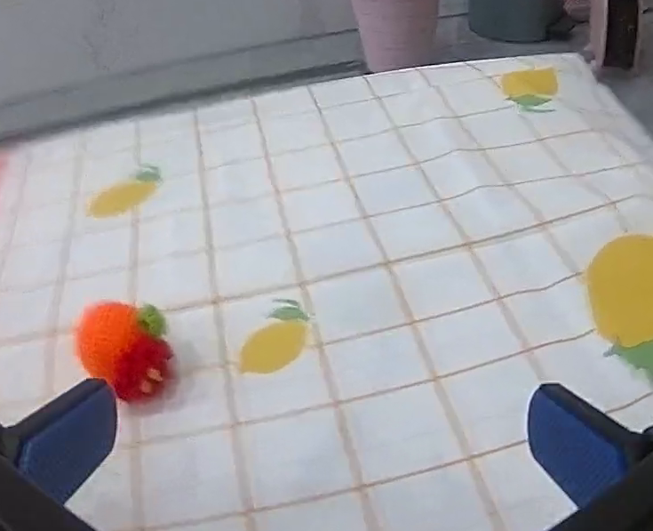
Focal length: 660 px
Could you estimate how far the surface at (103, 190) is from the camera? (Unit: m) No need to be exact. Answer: 0.47 m
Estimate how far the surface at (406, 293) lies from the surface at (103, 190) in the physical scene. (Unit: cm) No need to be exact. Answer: 24 cm
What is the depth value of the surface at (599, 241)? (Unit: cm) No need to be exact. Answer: 37 cm
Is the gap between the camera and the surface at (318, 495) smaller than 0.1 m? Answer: no
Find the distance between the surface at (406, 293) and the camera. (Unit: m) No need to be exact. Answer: 0.36 m
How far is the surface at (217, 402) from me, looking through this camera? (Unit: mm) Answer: 314 mm
